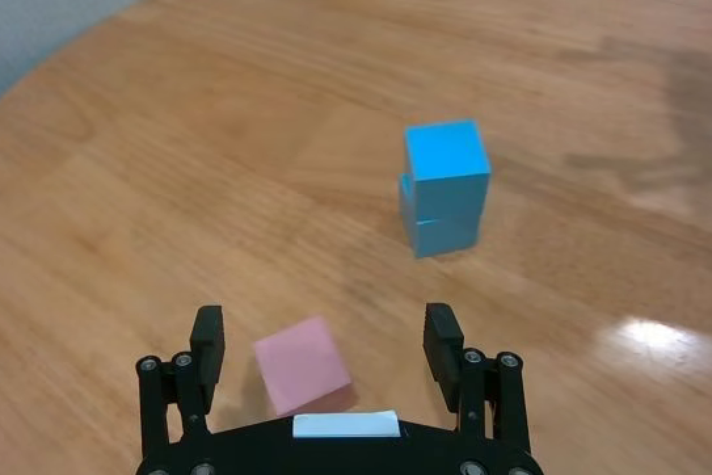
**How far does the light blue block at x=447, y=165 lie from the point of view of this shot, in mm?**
209

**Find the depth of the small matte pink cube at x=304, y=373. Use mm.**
195

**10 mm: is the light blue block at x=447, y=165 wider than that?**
yes

